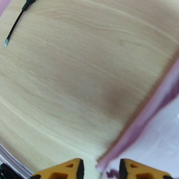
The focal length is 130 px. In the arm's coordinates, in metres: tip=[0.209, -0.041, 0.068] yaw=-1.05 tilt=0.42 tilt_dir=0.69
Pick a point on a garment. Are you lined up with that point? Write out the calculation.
Garment: at (177, 126)
Where the gripper would land: (106, 135)
Error right in the picture ≈ 0.091 m
Error up in the picture ≈ 0.009 m
Picture right, in the arm's axes = (cos(yaw), sin(yaw)) = (cos(-1.05), sin(-1.05)) = (0.498, -0.867)
Picture up, in the arm's axes = (-sin(yaw), cos(yaw)) = (0.867, 0.498)
Move = error right * picture right + error up * picture up = 0.091 * (0.498, -0.867) + 0.009 * (0.867, 0.498) = (0.053, -0.074) m
Target = tip + move = (0.209, -0.041) + (0.053, -0.074) = (0.262, -0.115) m
Length of the move = sqrt(0.053^2 + (-0.074)^2) = 0.091 m
Lined up (within 0.02 m)? 0.091 >= 0.02, so no
